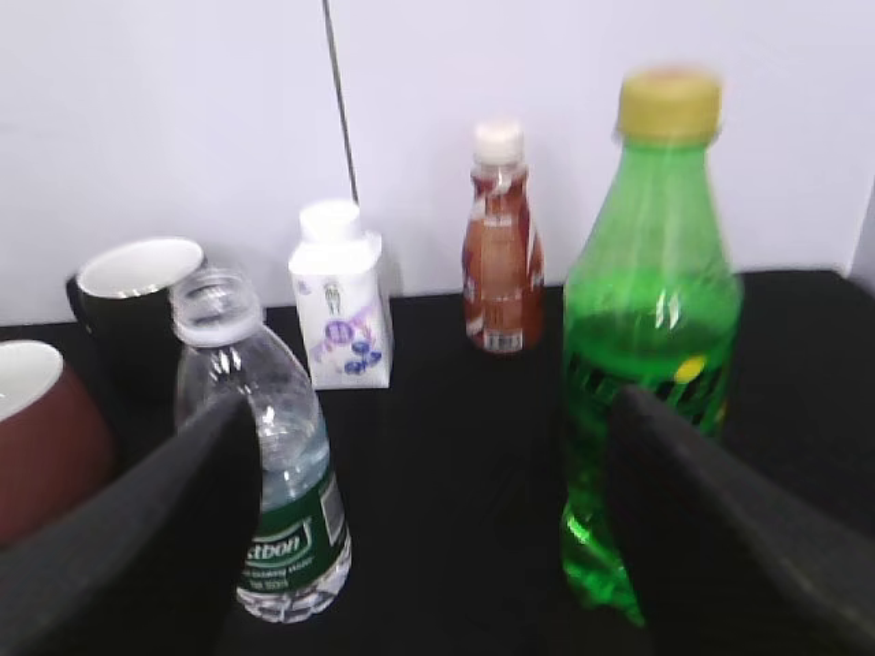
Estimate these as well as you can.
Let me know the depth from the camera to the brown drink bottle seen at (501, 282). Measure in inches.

16.9 in

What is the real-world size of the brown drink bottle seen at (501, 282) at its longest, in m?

0.144 m

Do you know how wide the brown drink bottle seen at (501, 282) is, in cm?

4.9 cm

